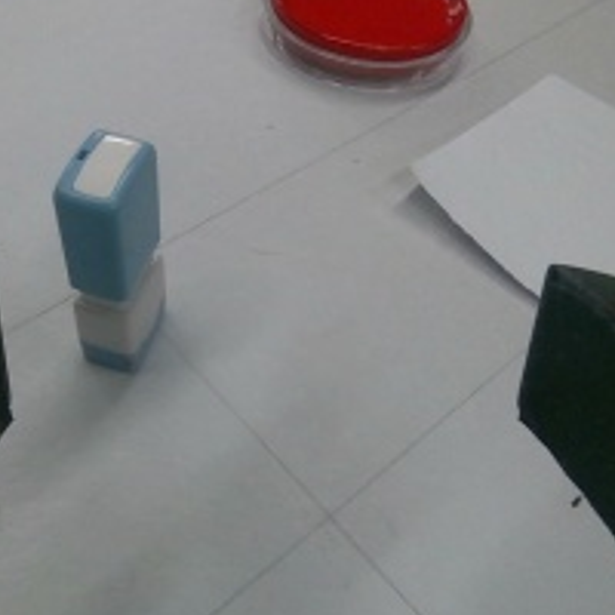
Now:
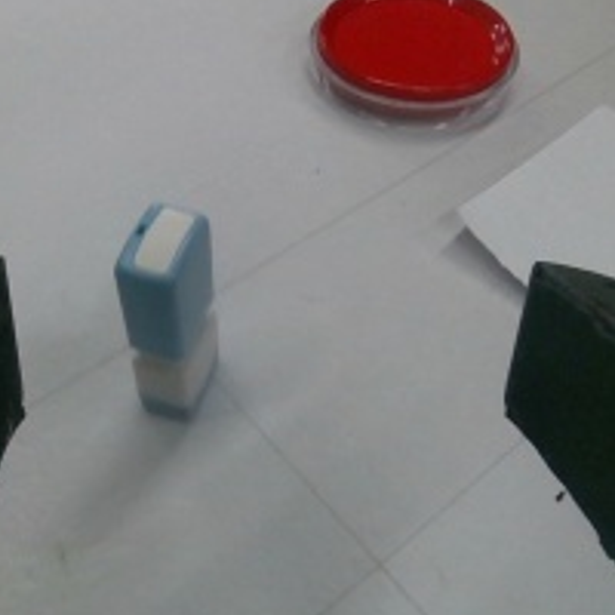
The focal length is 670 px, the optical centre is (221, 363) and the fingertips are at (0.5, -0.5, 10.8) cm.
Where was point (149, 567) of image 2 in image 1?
[89, 521]
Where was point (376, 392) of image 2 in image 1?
[328, 345]
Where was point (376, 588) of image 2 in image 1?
[326, 540]
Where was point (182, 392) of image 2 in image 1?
[126, 338]
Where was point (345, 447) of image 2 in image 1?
[296, 399]
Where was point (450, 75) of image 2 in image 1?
[404, 34]
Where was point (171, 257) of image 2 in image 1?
[114, 183]
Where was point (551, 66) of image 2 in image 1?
[502, 35]
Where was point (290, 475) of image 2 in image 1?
[238, 426]
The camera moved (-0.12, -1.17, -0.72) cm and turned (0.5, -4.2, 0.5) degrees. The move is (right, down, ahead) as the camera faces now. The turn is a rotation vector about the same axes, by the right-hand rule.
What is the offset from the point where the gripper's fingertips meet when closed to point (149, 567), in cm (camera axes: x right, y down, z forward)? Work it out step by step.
Match in image 1: (89, 521)
Lens distortion: small
Corrected for the turn = (89, 521) rotated by (-0.5, 4.2, -0.5) degrees = (141, 526)
Parallax in y = 526 − 567 = -41 px
Pixels from centre = 526 − 363 = 163 px
Depth = (focal length × move down − pixels from centre × move ahead) / parallax = (670 × (-1.17) − 163 × (-0.72)) / (-41) = (-783.9 − (-117.36)) / (-41) = -666.54 / (-41) = 16.3 cm
Right of the camera = (x − centre x) × depth / focal length = (149 − 221) × 16.3 / 670 = -1.8 cm
Down from the camera = (y − centre y) × depth / focal length = (567 − 363) × 16.3 / 670 = 5.0 cm
Offset = (right, down, depth) − fingertips = (-1.8, 5.0, 16.3) − (0.5, -0.5, 10.8) = (-2.3, 5.5, 5.5) cm
Between the fingers? no
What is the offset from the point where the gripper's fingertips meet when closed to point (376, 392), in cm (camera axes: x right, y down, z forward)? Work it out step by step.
Match in image 1: (328, 345)
Lens distortion: small
Corrected for the turn = (328, 345) rotated by (-0.5, 4.2, -0.5) degrees = (379, 349)
Parallax in y = 349 − 392 = -43 px
Pixels from centre = 349 − 363 = -14 px
Depth = (focal length × move down − pixels from centre × move ahead) / parallax = (670 × (-1.17) − (-14) × (-0.72)) / (-43) = (-783.9 − 10.08) / (-43) = -793.98 / (-43) = 18.5 cm
Right of the camera = (x − centre x) × depth / focal length = (376 − 221) × 18.5 / 670 = 4.3 cm
Down from the camera = (y − centre y) × depth / focal length = (392 − 363) × 18.5 / 670 = 0.8 cm
Offset = (right, down, depth) − fingertips = (4.3, 0.8, 18.5) − (0.5, -0.5, 10.8) = (3.8, 1.3, 7.7) cm
Between the fingers? no
